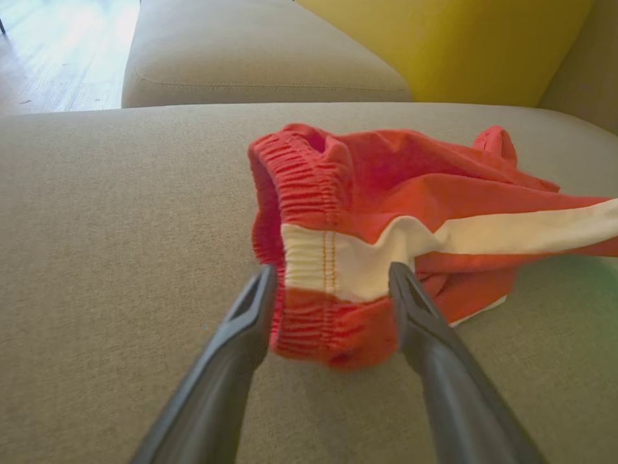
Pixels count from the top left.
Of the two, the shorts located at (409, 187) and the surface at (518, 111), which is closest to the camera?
shorts located at (409, 187)

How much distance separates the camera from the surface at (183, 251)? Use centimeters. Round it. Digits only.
20

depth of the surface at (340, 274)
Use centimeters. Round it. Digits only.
11

